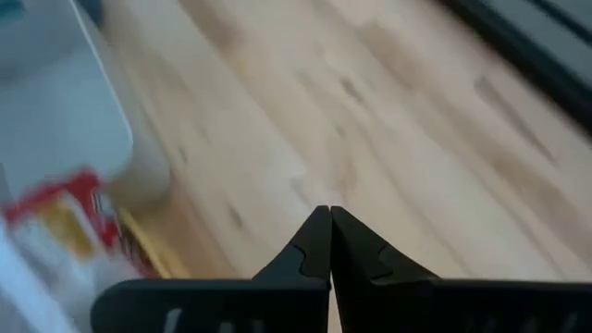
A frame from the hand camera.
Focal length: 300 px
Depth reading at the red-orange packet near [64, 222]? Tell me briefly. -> Depth: 14.0 centimeters.
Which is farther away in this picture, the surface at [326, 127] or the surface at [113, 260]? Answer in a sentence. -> The farther one is the surface at [326, 127].
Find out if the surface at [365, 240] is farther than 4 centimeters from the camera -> yes
